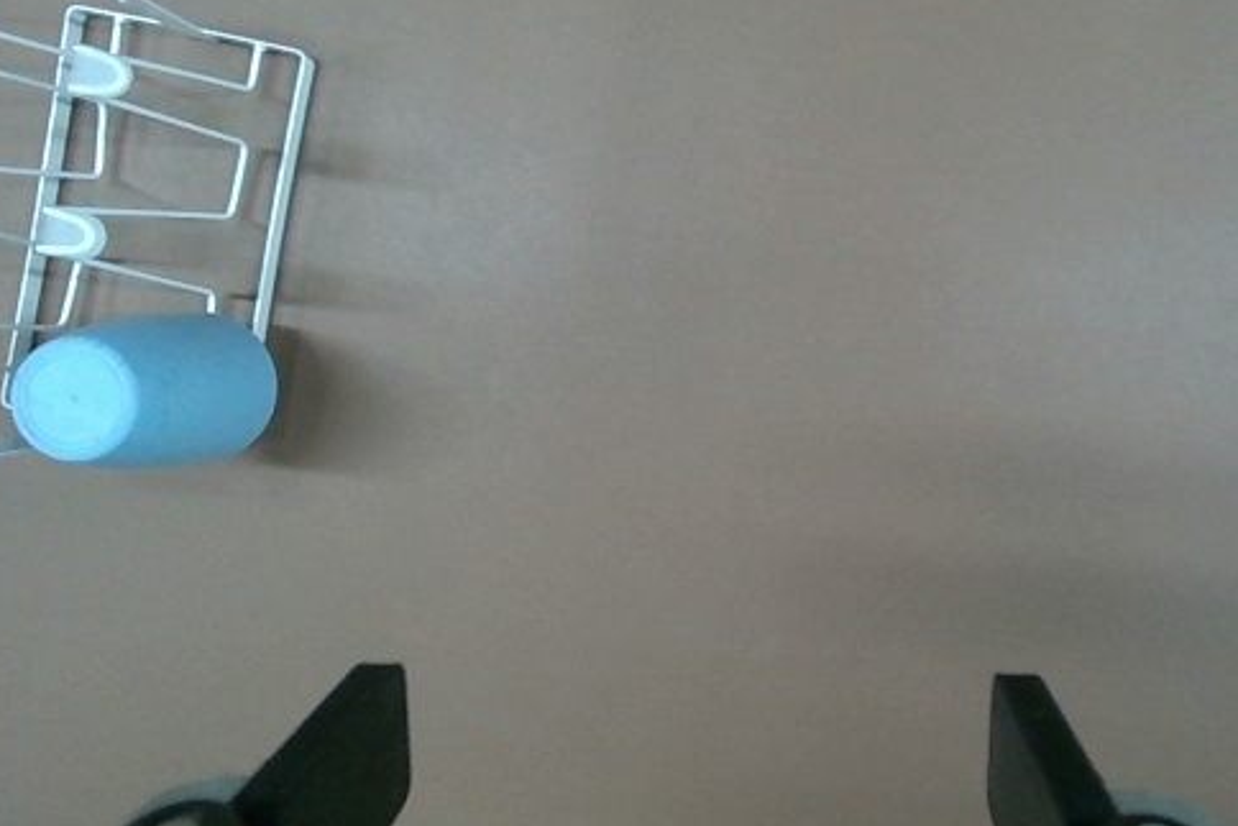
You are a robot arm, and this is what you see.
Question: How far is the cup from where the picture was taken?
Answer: About 416 millimeters.

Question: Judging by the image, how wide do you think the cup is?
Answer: Close to 66 millimeters.

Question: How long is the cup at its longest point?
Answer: Around 118 millimeters long.

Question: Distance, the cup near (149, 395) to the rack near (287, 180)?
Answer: That's roughly 183 millimeters.

